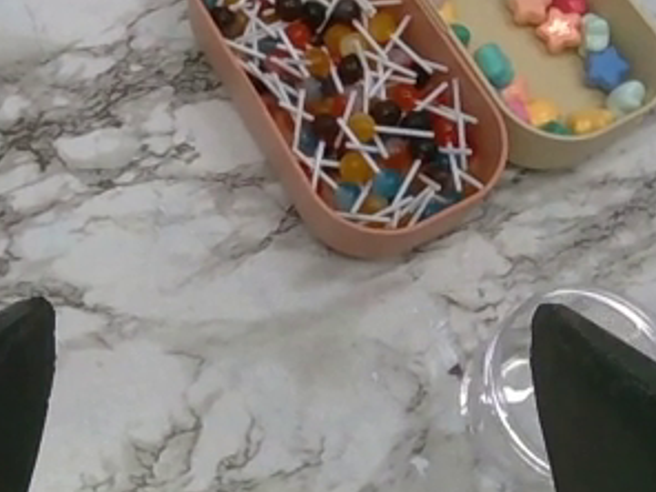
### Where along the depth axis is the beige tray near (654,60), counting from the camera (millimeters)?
443

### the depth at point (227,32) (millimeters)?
431

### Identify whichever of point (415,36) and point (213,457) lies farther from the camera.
point (415,36)

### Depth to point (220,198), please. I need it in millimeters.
426

